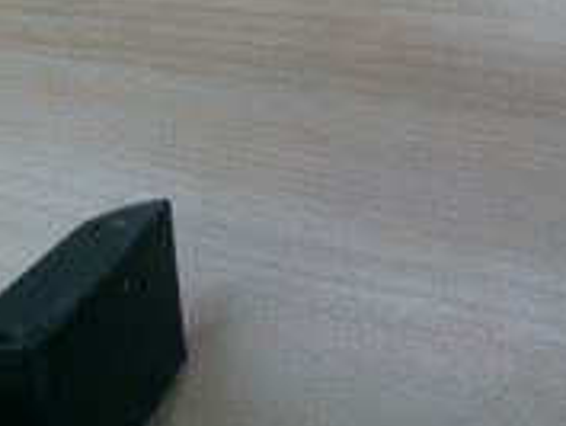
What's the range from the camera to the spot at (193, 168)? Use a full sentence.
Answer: The distance from the camera to the spot at (193, 168) is 122 millimeters.
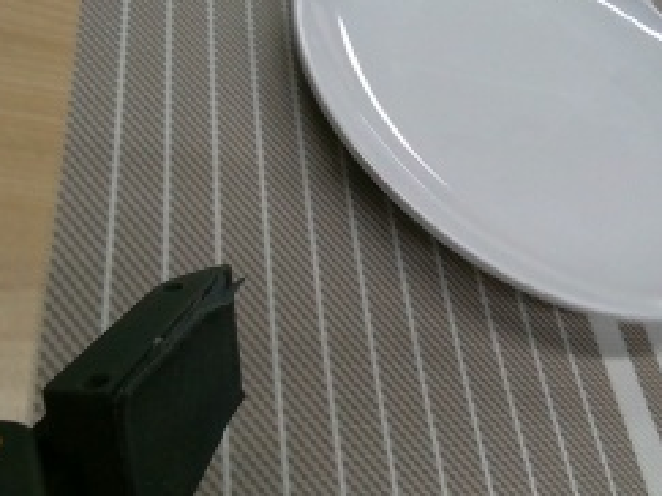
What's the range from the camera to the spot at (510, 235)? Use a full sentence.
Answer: The distance from the camera to the spot at (510, 235) is 184 millimeters.
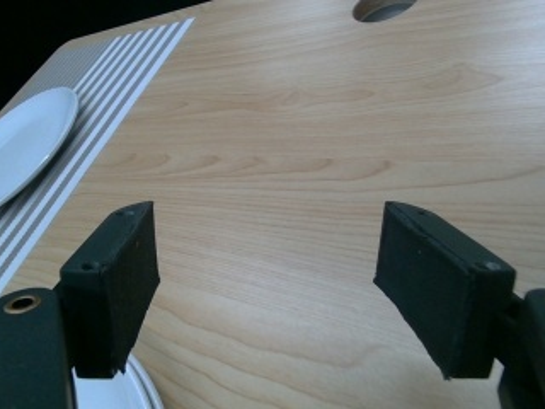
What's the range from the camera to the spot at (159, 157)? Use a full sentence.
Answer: The distance from the camera to the spot at (159, 157) is 295 millimeters.
